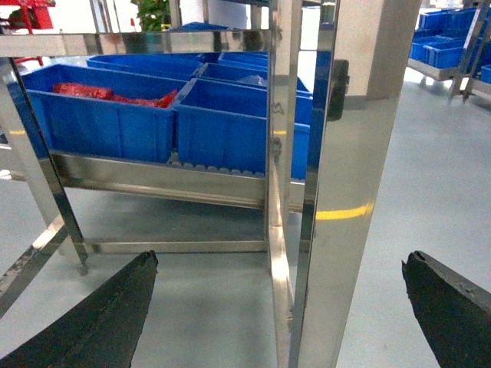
Input: Am I, at my fingertips, closer than 23 centimeters to the steel table leg at (345, 176)?
Output: yes
